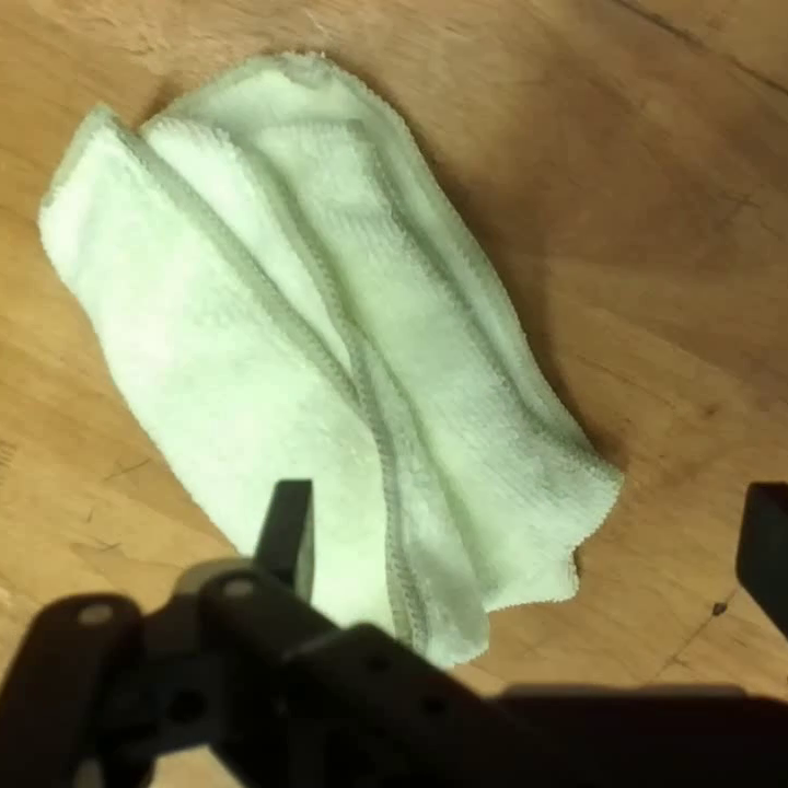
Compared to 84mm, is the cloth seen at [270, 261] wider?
Yes.
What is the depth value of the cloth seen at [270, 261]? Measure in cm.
Its depth is about 22.6cm.
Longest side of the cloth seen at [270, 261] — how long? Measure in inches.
It's 7.1in long.
